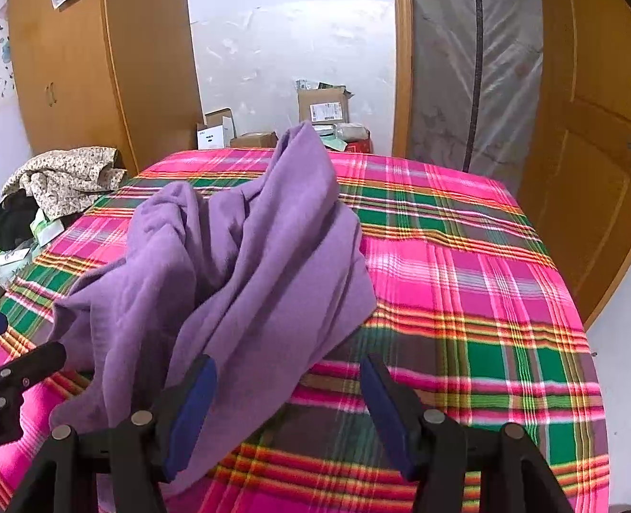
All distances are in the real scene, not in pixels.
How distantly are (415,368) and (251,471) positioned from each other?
0.137 metres

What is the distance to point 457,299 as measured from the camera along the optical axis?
256 millimetres

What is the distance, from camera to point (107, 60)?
651 mm

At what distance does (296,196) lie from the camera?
0.207 meters

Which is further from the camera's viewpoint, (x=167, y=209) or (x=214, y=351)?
(x=167, y=209)

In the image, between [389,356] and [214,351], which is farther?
[389,356]

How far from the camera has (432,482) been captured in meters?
0.049

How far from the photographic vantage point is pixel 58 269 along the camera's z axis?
11.59 inches

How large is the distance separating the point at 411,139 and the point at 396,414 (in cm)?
160.7

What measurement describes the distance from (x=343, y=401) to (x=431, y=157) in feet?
5.212

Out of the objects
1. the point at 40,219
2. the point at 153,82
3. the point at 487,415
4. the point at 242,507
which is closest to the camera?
the point at 242,507

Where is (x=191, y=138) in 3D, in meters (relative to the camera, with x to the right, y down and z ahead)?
(-0.592, -0.596, 1.265)

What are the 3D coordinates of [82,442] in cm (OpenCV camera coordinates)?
(-6.8, 5.4, 5.2)

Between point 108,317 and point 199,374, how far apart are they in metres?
0.104

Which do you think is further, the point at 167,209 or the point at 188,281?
the point at 167,209

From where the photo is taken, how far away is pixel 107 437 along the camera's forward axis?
0.058 meters

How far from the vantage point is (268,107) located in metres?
1.249

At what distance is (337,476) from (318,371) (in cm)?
7.9

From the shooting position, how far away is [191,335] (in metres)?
0.151

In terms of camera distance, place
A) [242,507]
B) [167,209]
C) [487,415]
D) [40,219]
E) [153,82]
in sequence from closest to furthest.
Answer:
[242,507] < [487,415] < [167,209] < [40,219] < [153,82]

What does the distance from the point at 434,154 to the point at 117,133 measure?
1523 millimetres

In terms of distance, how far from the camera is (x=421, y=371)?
0.651ft

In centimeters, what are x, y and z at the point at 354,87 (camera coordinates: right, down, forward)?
(18.6, -74.3, 112.2)
